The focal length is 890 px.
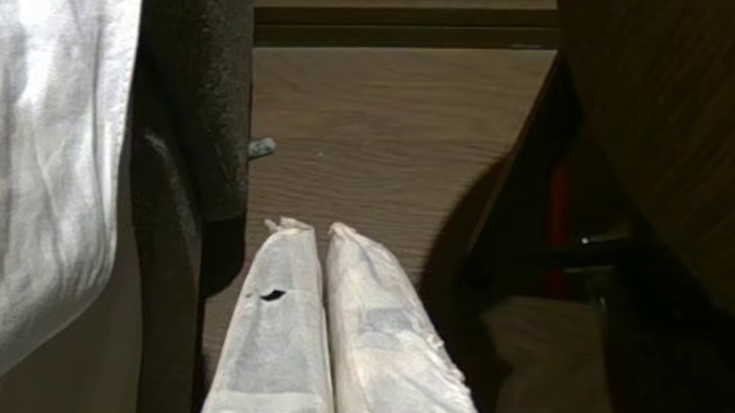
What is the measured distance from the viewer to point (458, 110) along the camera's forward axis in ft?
2.721

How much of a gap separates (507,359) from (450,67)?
0.896 ft

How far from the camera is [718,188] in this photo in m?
0.287

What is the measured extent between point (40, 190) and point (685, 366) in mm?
683

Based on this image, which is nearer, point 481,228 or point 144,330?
point 144,330

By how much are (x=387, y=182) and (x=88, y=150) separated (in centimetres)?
60.2

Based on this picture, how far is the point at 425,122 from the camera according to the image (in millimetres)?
824

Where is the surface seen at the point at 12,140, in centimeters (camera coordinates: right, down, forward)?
(-7.9, -1.5, 18.8)

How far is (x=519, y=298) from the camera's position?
781 mm

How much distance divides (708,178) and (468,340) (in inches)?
19.38

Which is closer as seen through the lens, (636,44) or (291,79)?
(636,44)

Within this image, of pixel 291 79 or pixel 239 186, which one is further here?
pixel 291 79

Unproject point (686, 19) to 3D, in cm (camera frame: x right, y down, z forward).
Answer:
(8.9, -5.2, 27.2)

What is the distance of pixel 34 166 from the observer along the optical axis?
7.55 inches

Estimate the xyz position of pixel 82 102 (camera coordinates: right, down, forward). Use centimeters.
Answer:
(-6.8, -2.5, 20.5)

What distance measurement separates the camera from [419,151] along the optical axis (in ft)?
2.671

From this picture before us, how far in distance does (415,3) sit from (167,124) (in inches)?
15.19

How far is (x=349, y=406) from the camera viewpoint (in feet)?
0.319

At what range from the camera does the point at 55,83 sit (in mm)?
200

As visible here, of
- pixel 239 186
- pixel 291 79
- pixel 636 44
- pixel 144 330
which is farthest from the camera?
pixel 291 79

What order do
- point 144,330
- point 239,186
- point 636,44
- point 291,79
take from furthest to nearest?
point 291,79 → point 239,186 → point 144,330 → point 636,44

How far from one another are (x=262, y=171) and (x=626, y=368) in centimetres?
35.7

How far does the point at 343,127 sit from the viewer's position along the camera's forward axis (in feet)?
2.681
